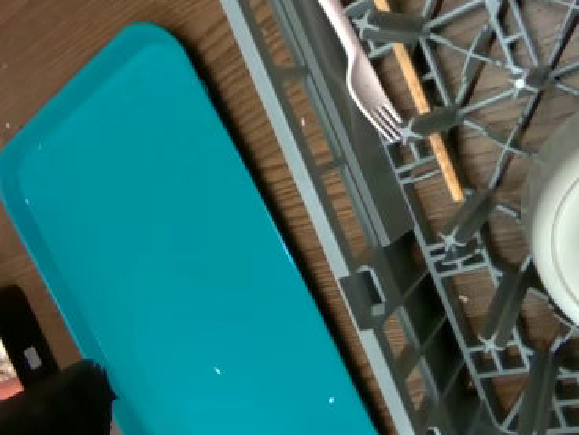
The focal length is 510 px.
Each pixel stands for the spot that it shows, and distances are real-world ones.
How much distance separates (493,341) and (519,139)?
0.120m

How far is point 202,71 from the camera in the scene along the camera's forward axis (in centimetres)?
39.5

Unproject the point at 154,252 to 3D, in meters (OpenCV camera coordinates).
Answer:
(-0.119, 0.031, 0.476)

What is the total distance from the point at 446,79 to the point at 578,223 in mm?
128

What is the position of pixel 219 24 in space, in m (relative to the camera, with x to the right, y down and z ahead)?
(-0.050, -0.140, 0.375)

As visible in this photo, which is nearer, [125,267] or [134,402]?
[125,267]

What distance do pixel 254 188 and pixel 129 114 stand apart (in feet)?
0.456

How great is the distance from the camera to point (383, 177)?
0.297 m

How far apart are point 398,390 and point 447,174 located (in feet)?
0.391

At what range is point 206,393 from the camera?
0.488 metres

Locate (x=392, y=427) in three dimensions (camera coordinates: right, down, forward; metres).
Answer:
(0.080, 0.161, 0.389)

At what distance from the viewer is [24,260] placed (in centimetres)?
59.4

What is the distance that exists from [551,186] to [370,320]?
4.34 inches

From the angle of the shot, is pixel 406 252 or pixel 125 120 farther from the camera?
pixel 125 120

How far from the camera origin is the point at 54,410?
8.4 centimetres

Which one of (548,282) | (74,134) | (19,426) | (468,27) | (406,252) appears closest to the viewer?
(19,426)

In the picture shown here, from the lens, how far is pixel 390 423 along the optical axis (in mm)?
388

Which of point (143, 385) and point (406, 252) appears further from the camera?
point (143, 385)

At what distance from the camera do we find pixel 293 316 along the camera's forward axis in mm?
409

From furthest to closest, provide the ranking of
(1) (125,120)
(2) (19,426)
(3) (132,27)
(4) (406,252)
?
1. (1) (125,120)
2. (3) (132,27)
3. (4) (406,252)
4. (2) (19,426)

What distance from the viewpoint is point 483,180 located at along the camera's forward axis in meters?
0.297

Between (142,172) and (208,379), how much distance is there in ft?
0.640

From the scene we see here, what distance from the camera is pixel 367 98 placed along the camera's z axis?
0.297m
